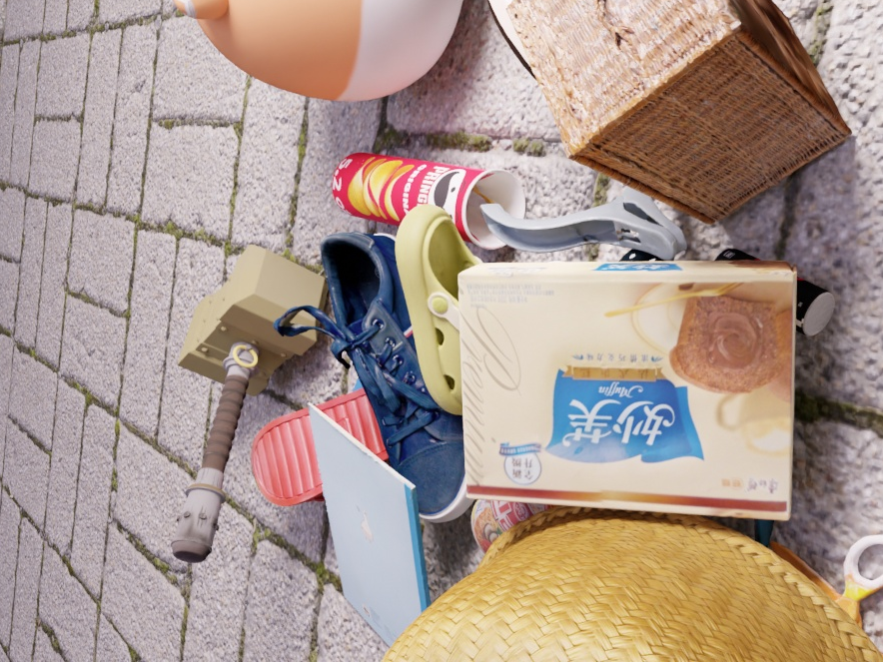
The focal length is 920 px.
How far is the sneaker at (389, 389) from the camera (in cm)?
84.0
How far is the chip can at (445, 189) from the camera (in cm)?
87.1
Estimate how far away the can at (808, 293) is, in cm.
60.8
